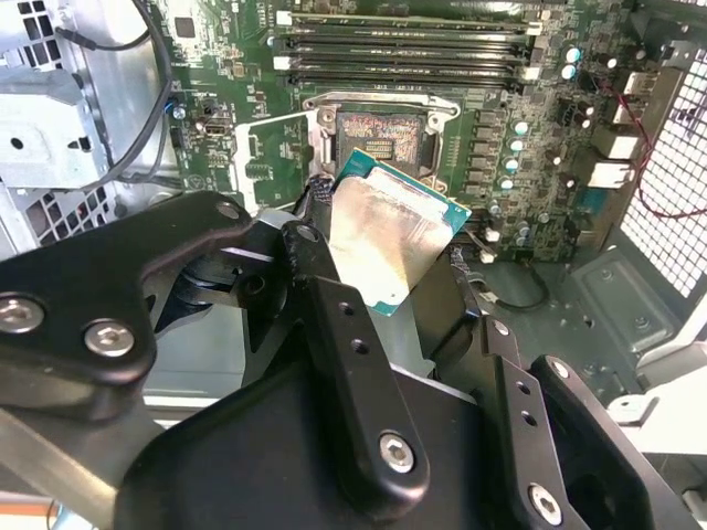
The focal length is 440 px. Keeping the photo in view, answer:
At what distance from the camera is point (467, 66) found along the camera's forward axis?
26.9cm

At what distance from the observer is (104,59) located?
0.931 ft

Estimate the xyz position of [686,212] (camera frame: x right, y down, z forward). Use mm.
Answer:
(181, -27, 233)

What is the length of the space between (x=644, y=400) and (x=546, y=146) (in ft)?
0.554

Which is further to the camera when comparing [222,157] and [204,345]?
[222,157]

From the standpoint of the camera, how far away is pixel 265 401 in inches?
2.73

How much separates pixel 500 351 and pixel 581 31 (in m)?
0.242

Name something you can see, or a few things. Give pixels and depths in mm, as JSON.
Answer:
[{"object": "cpu cover", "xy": [271, 154], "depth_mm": 306}]

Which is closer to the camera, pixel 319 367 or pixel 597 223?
pixel 319 367

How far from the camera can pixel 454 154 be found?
302 mm

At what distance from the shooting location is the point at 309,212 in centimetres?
13.3

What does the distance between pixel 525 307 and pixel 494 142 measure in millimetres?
117

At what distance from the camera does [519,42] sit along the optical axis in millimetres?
258

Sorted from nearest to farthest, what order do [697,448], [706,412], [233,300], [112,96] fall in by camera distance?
[233,300] → [706,412] → [697,448] → [112,96]

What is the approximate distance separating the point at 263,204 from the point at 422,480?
0.946ft

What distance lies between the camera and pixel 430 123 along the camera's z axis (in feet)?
0.935

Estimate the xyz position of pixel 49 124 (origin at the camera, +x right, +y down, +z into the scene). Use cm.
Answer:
(-14.9, -6.8, 21.3)

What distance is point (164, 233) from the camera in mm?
87
